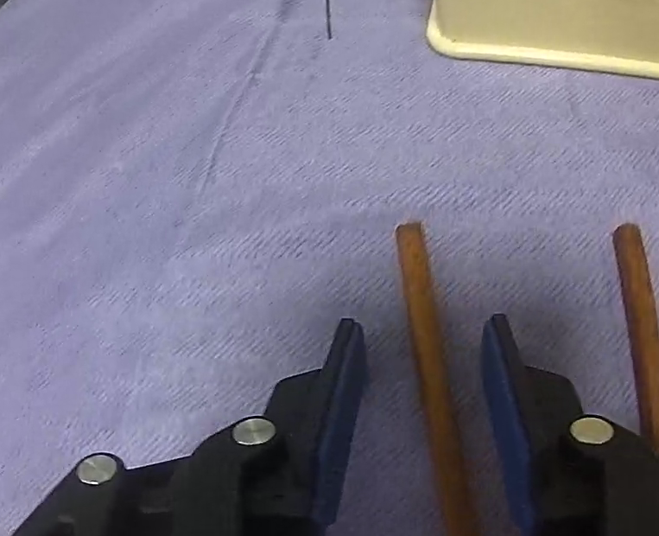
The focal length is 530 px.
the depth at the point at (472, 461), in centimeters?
11.2 centimeters
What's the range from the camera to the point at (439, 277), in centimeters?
13.7 centimeters
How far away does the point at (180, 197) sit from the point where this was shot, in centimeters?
16.6 centimeters
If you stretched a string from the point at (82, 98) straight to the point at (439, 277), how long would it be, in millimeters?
167 millimeters
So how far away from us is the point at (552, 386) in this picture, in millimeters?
88 millimeters
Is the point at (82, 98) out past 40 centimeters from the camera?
no
